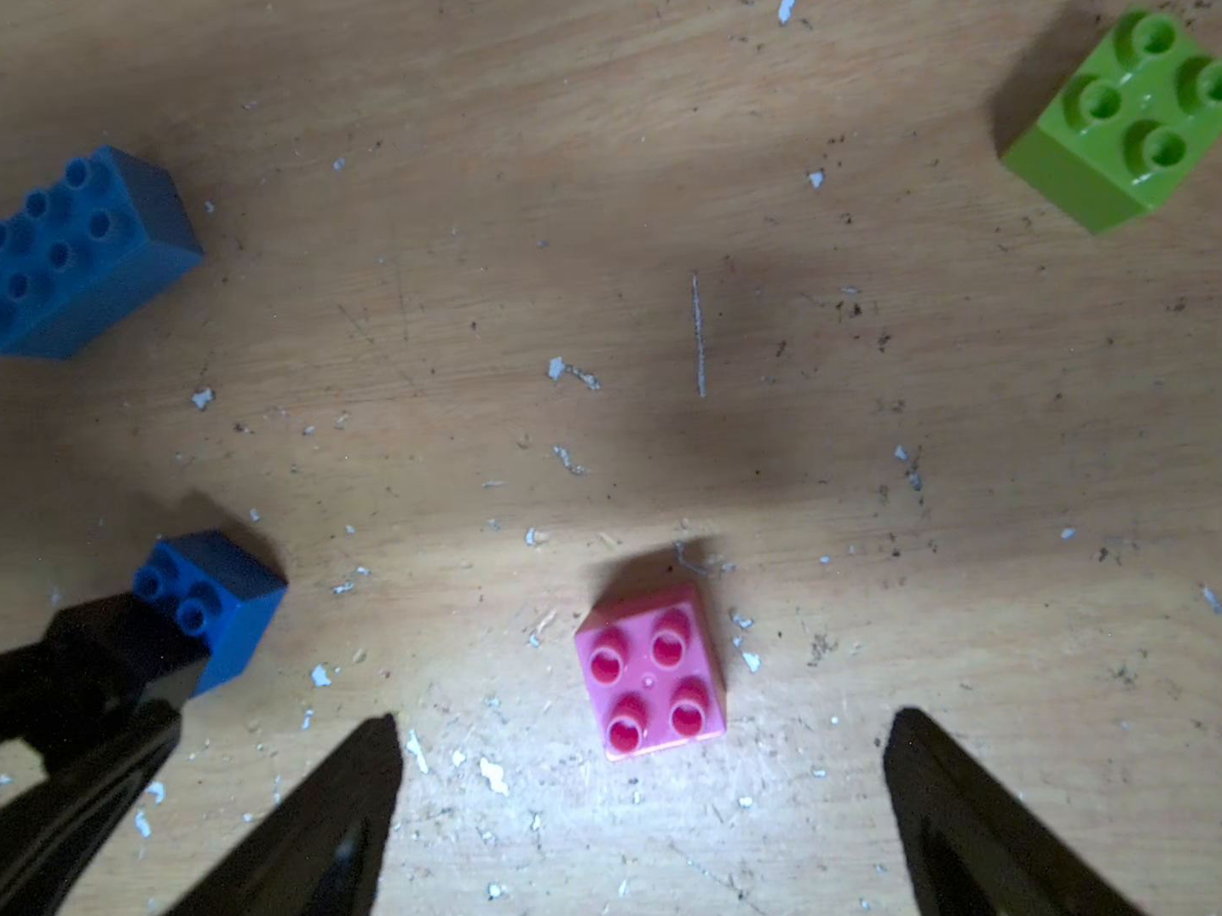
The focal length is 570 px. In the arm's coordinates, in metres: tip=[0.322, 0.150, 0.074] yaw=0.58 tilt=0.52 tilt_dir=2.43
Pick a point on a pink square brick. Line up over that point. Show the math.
Pink square brick: pixel (648, 659)
Going straight down, the gripper lands at: (656, 650)
Gap right in the picture ≈ -0.002 m
Gap up in the picture ≈ -0.003 m
Picture right, in the arm's axes = (cos(yaw), sin(yaw)) = (cos(0.58), sin(0.58)) = (0.836, 0.548)
Picture up, in the arm's axes = (-sin(yaw), cos(yaw)) = (-0.548, 0.836)
Move = gap right × picture right + gap up × picture up = -0.002 × (0.836, 0.548) + (-0.003) × (-0.548, 0.836) = (0.000, -0.004) m
Target = tip + move = (0.322, 0.150) + (0.000, -0.004) = (0.322, 0.146) m
Distance to move = √(0.000² + (-0.004)²) = 0.004 m
Lined up already (within 0.02 m)? 0.004 < 0.02, so yes
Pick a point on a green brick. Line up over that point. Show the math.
Green brick: pixel (1149, 101)
Going straight down, the gripper lands at: (656, 650)
Gap right in the picture ≈ 0.109 m
Gap up in the picture ≈ 0.119 m
Picture right, in the arm's axes = (cos(yaw), sin(yaw)) = (cos(0.58), sin(0.58)) = (0.836, 0.548)
Picture up, in the arm's axes = (-sin(yaw), cos(yaw)) = (-0.548, 0.836)
Move = gap right × picture right + gap up × picture up = 0.109 × (0.836, 0.548) + 0.119 × (-0.548, 0.836) = (0.026, 0.159) m
Target = tip + move = (0.322, 0.150) + (0.026, 0.159) = (0.348, 0.309) m
Distance to move = √(0.026² + 0.159²) = 0.161 m
Lined up already (within 0.02 m)? 0.161 ≥ 0.02, so no
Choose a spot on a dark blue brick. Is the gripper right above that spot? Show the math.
Dark blue brick: pixel (98, 240)
Going straight down, the gripper lands at: (656, 650)
Gap right in the picture ≈ -0.161 m
Gap up in the picture ≈ 0.099 m
Picture right, in the arm's axes = (cos(yaw), sin(yaw)) = (cos(0.58), sin(0.58)) = (0.836, 0.548)
Picture up, in the arm's axes = (-sin(yaw), cos(yaw)) = (-0.548, 0.836)
Move = gap right × picture right + gap up × picture up = -0.161 × (0.836, 0.548) + 0.099 × (-0.548, 0.836) = (-0.189, -0.005) m
Target = tip + move = (0.322, 0.150) + (-0.189, -0.005) = (0.133, 0.145) m
Distance to move = √((-0.189)² + (-0.005)²) = 0.189 m
Lined up (within 0.02 m)? 0.189 ≥ 0.02, so no
